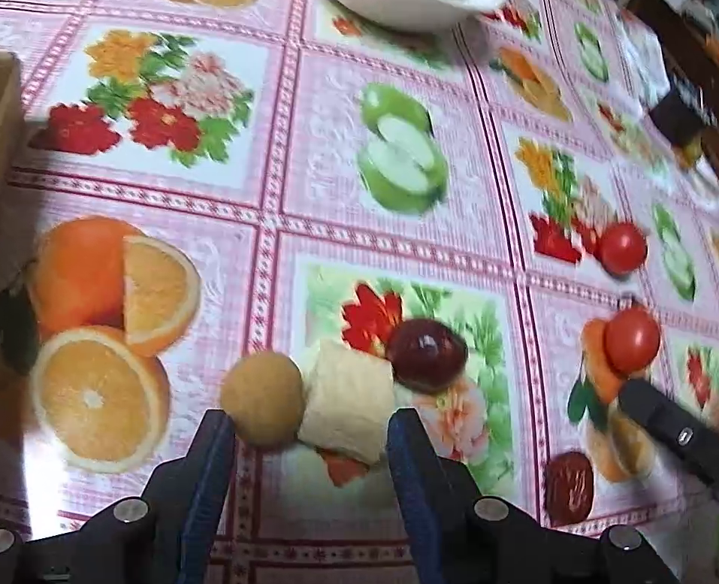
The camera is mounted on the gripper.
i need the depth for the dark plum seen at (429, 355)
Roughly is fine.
154 millimetres

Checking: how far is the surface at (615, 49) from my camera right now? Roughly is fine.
428 millimetres

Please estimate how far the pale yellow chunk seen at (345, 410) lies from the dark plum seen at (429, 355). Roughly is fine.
36 millimetres

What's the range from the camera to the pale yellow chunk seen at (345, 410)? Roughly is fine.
136 millimetres

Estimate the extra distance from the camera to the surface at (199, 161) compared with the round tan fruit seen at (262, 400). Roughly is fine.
49 millimetres

